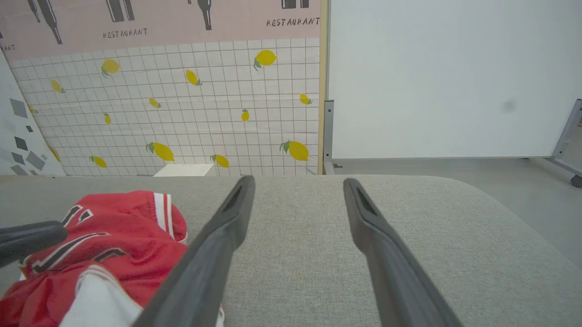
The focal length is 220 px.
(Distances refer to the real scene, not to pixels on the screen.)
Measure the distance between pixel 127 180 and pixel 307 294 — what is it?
1.401 ft

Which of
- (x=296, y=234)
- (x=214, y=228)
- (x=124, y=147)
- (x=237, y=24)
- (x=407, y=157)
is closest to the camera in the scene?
(x=214, y=228)

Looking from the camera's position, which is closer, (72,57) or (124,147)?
(72,57)

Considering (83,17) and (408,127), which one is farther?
(408,127)

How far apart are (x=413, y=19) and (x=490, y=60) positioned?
0.375 meters

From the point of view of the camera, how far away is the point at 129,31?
755 millimetres

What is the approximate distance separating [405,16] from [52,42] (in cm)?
133.8

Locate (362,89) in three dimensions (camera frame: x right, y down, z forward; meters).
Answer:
(0.309, -0.318, 0.974)

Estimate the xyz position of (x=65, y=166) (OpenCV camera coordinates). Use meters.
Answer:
(-1.106, 0.019, 1.045)

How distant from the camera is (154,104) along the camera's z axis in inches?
34.47

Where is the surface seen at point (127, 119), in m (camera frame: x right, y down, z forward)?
(-0.681, -0.180, 0.910)

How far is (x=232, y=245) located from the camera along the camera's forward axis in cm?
8.0

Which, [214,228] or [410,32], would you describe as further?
[410,32]

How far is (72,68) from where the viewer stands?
824mm

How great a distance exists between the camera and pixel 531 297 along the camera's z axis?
0.672 ft

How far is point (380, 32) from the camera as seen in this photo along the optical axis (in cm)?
86.8

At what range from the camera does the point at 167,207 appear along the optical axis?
0.240 meters

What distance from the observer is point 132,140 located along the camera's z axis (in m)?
0.956

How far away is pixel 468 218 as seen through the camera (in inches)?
12.22

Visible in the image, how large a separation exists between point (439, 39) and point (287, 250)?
1031 millimetres

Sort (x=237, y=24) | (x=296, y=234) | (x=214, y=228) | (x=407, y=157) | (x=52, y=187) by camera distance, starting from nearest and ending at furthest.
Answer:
(x=214, y=228)
(x=296, y=234)
(x=52, y=187)
(x=237, y=24)
(x=407, y=157)

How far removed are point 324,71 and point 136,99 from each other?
0.740 metres

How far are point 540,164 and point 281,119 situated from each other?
1315 millimetres
